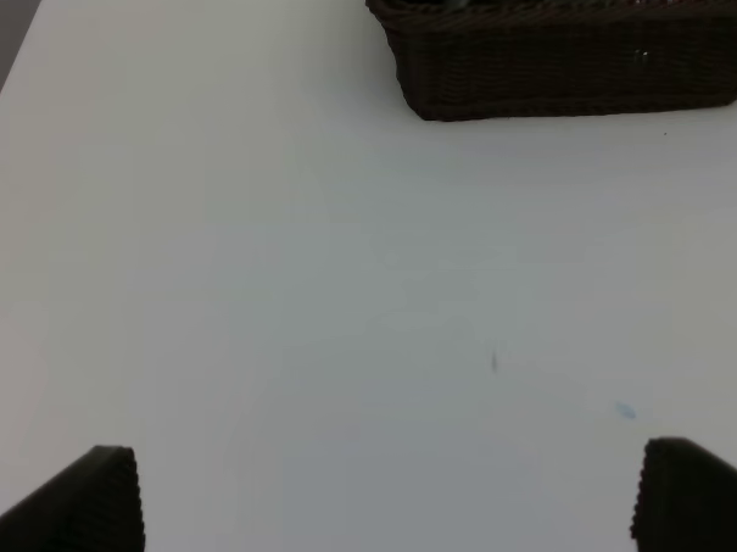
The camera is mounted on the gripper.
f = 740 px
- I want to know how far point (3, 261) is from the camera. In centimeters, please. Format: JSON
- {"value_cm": 46.3}
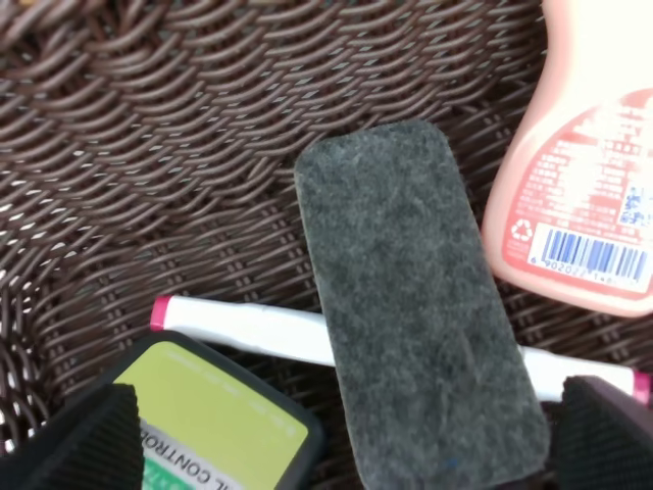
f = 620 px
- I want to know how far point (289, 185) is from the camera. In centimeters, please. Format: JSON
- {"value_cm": 25.2}
